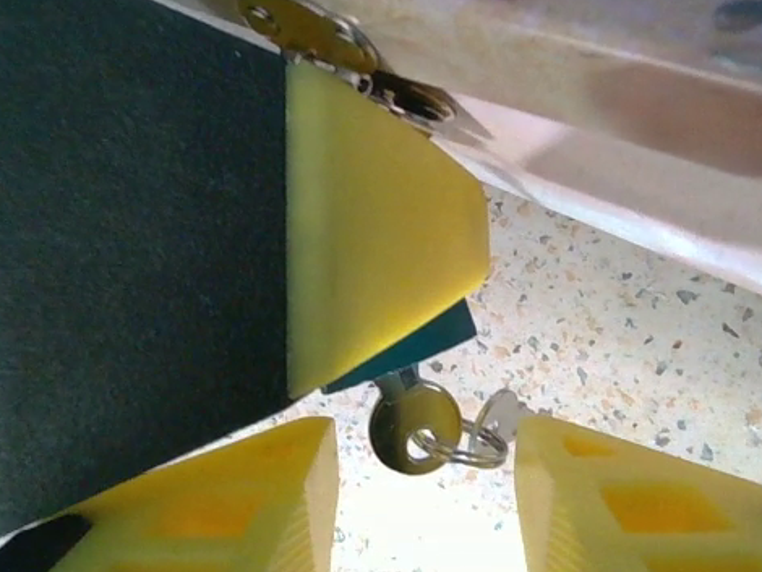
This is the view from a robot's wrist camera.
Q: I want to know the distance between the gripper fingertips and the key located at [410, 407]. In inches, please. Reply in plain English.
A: It measures 0.5 inches.
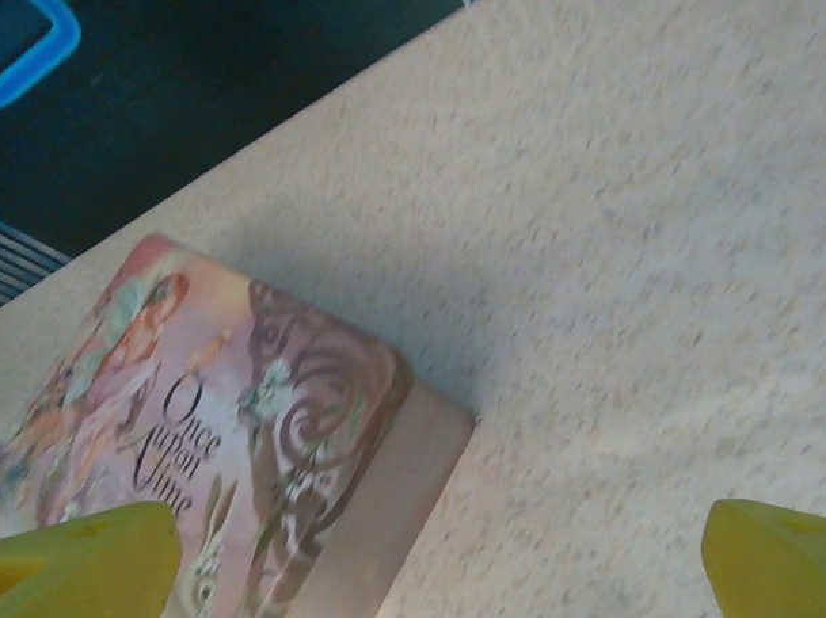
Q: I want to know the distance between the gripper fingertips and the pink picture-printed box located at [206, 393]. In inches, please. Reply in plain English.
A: It measures 7.7 inches.
